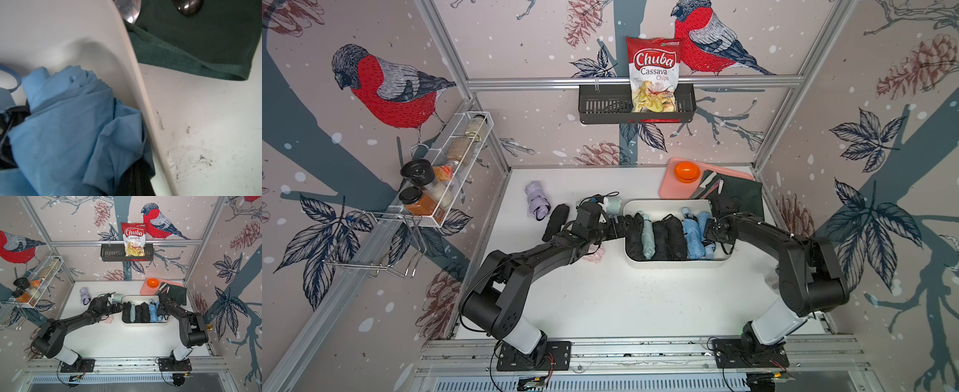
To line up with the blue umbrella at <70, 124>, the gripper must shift left.
